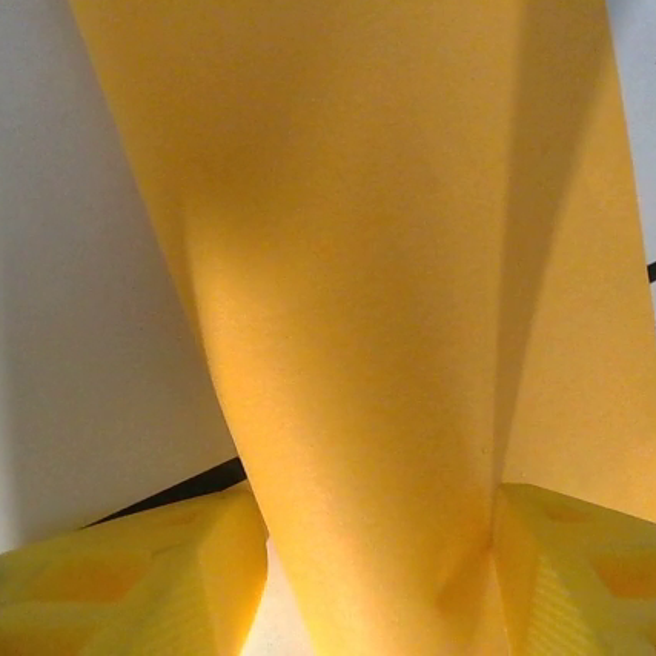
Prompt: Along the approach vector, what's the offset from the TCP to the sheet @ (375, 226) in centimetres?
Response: 1.5cm in the pointing direction.

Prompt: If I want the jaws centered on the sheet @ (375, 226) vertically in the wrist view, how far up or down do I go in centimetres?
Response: 4.1cm up relative to the gripper axis.

